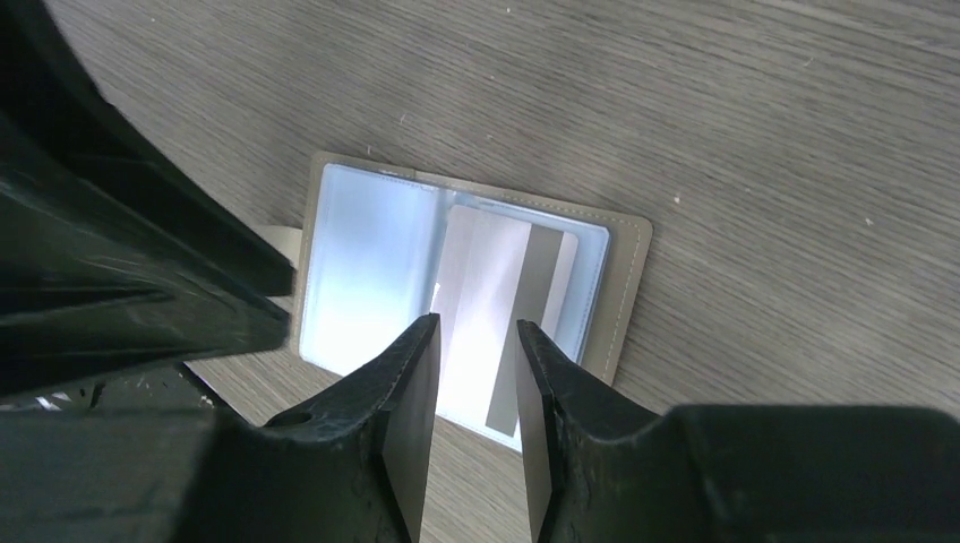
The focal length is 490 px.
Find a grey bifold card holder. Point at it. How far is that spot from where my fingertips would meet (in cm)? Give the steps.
Where the fingertips would meet: pixel (472, 328), depth ≈ 14.9 cm
Grey bifold card holder: pixel (485, 255), depth ≈ 19.5 cm
Forward = object depth - fingertip depth = 19.5 - 14.9 = 4.6 cm
Right of the fingertips ≈ 0.4 cm
Down from the fingertips ≈ -2.4 cm
Straight-line distance = √(forward² + right² + down²) = √(4.6² + 0.4² + (-2.4)²) = 5.2 cm
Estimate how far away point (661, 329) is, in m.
0.179
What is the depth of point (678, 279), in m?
0.175
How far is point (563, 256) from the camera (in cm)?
18.6
